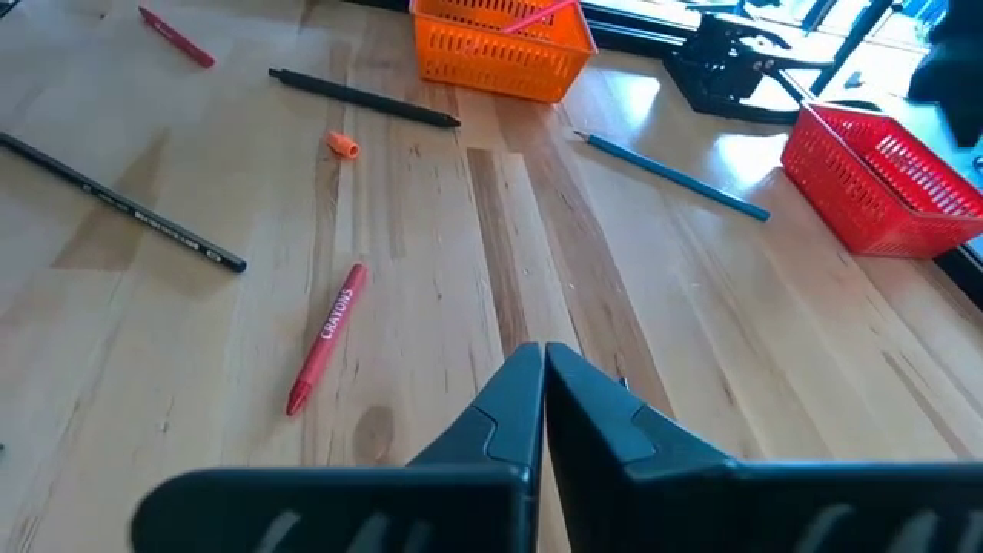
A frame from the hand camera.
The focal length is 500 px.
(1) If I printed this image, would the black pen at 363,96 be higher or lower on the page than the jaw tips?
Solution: In the image, the black pen at 363,96 appears higher than the jaw tips.
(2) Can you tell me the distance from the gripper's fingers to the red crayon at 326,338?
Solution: The gap is 15.0 cm.
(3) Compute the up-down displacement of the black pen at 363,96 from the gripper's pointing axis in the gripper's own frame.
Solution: That's 5.2 cm up, gripper frame.
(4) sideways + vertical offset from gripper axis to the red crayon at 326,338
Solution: To line the gripper up with the red crayon at 326,338 in its own frame, it should move 9.0 cm left and 5.1 cm down.
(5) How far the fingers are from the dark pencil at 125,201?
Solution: It's 25.6 cm.
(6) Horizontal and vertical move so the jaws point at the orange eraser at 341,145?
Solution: 11.4 cm left and 2.3 cm up to line up with the orange eraser at 341,145.
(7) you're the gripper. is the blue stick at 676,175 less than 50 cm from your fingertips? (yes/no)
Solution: yes
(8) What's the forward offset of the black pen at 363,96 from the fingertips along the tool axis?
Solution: 29.4 cm.
